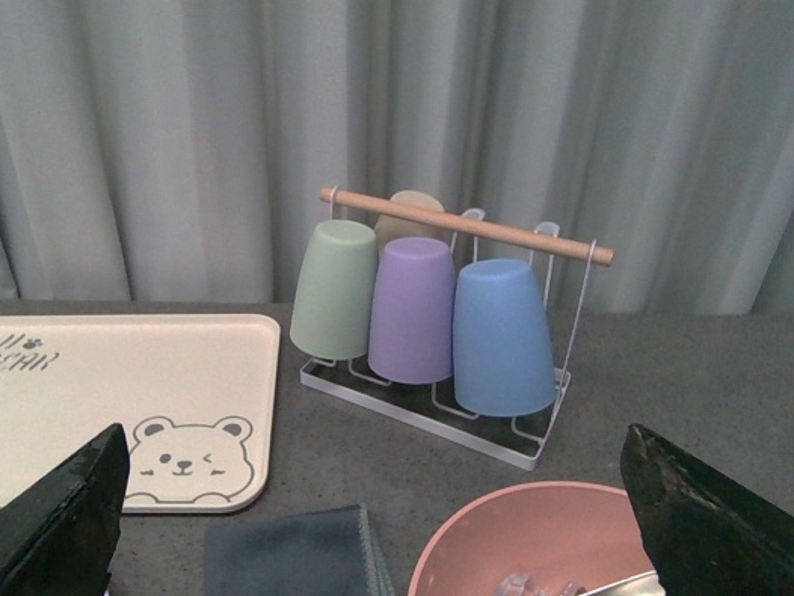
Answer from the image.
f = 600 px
Pointing the fingers straight at the grey cloth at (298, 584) calls for a shift of 0.7 inches to the left and 11.2 inches down.
The in-plane displacement between the gripper axis and the pink bowl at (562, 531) amounts to 5.5 inches to the right and 8.9 inches down.
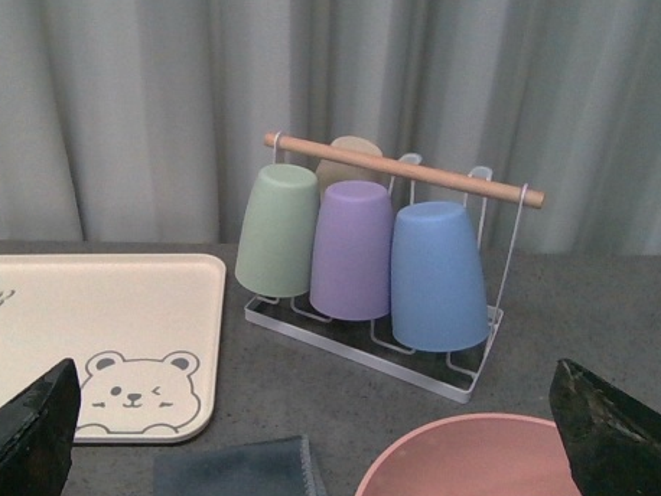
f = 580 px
Pointing the fingers straight at the pink bowl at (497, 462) calls for a shift of 5.6 inches to the right and 8.9 inches down.
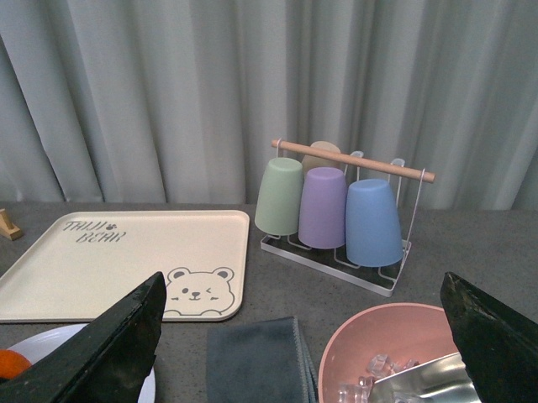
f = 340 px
Pointing the fingers straight at the orange calls for a shift of 11.0 inches to the left and 9.9 inches down.
